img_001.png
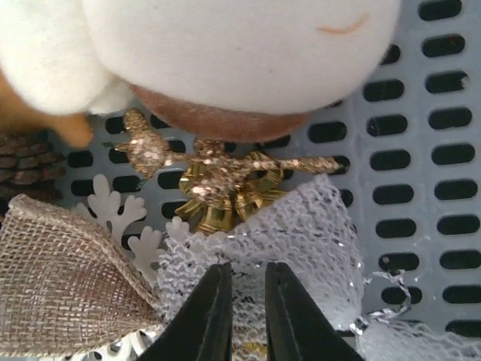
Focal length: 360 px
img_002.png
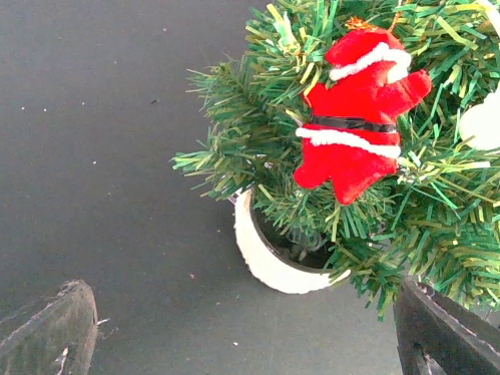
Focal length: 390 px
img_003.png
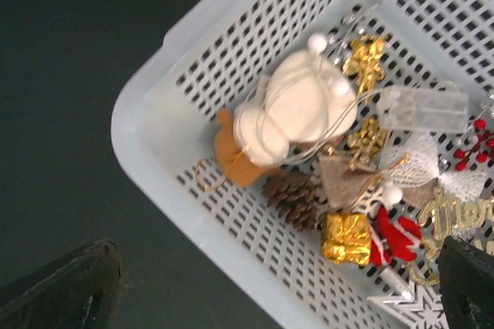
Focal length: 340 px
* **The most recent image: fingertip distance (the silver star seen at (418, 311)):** 0.226 metres
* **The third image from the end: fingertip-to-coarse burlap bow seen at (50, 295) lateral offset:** 0.054 metres left
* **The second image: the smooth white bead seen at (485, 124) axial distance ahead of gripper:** 0.047 metres
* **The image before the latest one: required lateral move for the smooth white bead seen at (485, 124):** right
